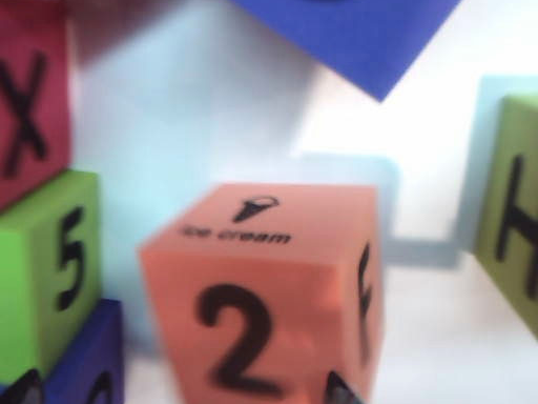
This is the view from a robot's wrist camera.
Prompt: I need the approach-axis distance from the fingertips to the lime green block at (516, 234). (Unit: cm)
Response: Approx. 4.0 cm.

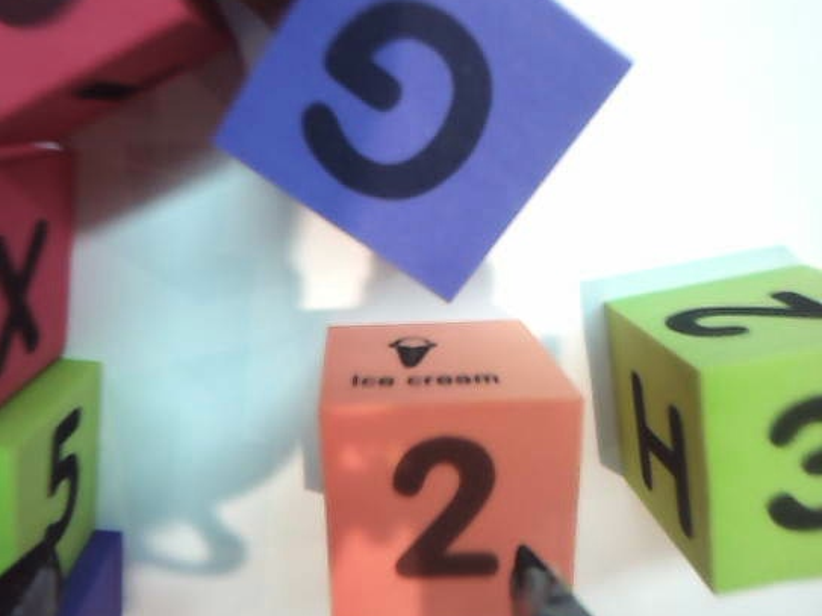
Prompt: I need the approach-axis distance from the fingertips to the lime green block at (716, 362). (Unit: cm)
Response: Approx. 4.2 cm.

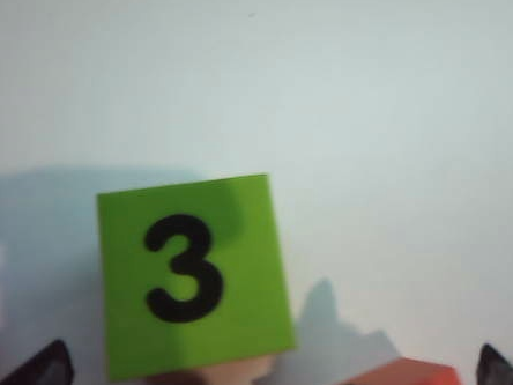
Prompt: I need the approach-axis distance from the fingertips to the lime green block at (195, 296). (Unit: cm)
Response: Approx. 4.1 cm.

